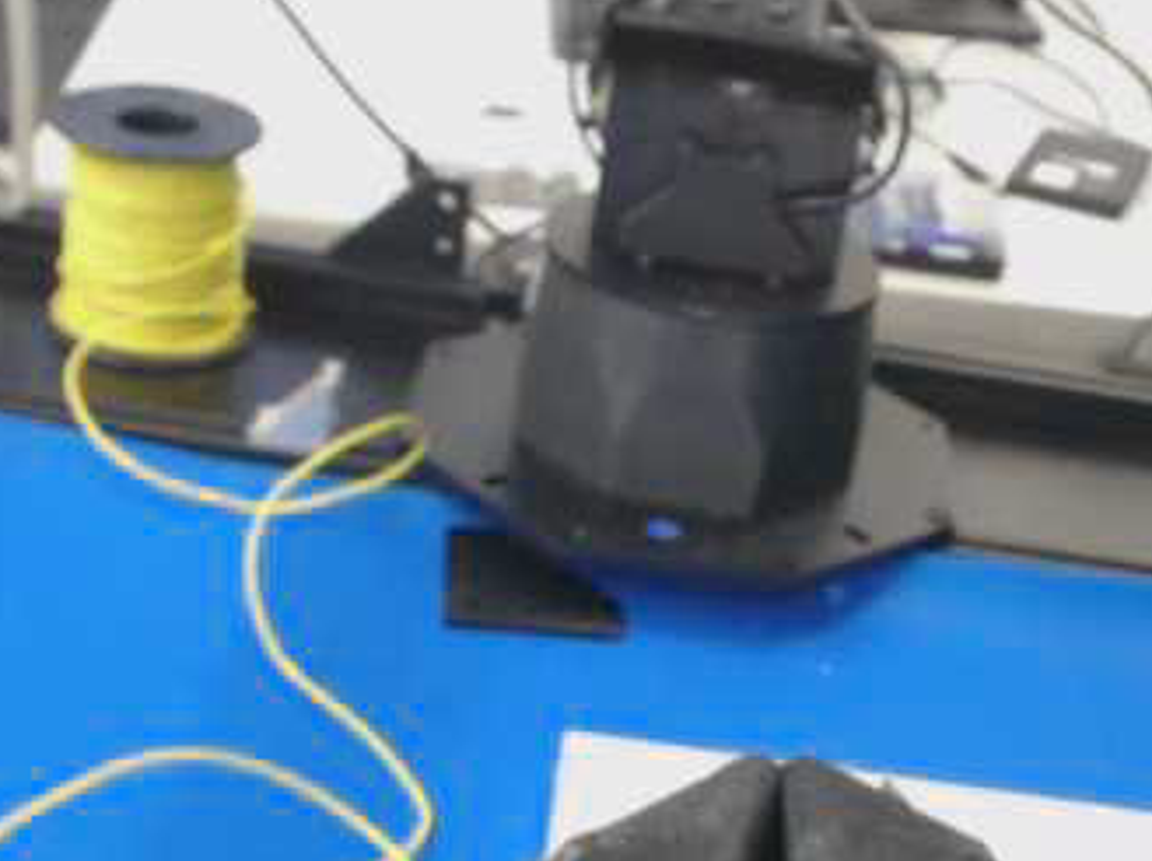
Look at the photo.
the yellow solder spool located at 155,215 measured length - 0.11 m.
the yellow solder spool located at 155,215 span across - 0.07 m.
